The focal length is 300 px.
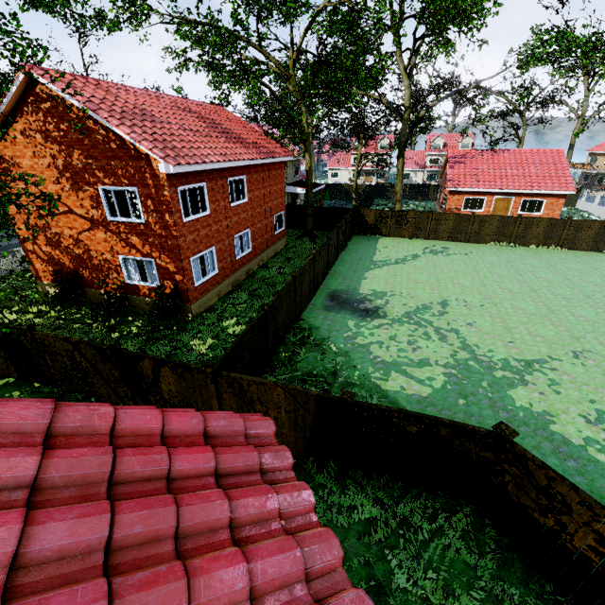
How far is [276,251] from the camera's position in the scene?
77.2ft

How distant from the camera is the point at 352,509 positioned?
6824 millimetres

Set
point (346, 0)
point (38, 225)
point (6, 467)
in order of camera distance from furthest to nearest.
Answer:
point (346, 0), point (38, 225), point (6, 467)

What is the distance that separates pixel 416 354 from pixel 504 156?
3017 cm

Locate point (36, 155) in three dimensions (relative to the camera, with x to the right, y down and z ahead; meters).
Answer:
(-11.42, -6.31, 12.98)

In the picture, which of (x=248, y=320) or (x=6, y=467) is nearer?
(x=6, y=467)

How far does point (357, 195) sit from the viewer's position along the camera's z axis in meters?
44.0

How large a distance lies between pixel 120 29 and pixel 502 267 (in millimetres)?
29615

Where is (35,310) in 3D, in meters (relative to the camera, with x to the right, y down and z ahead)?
(-13.36, 0.40, 15.13)

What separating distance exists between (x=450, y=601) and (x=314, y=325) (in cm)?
976

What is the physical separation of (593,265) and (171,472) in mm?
28171

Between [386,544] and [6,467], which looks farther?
[386,544]

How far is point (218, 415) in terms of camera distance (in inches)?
155

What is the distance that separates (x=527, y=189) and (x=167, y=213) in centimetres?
3135

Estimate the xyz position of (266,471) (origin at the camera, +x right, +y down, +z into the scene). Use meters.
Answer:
(-0.43, 1.98, 3.55)

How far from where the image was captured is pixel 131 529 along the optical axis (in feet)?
7.52

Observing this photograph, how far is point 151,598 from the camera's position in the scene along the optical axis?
196 centimetres

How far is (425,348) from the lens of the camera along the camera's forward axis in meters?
12.3

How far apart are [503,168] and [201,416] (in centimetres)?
3659

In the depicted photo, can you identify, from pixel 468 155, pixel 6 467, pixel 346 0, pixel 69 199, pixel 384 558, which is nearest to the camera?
pixel 6 467

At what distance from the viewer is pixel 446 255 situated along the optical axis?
74.8ft

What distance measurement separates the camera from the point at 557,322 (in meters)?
14.1

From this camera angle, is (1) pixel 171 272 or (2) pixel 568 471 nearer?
(2) pixel 568 471
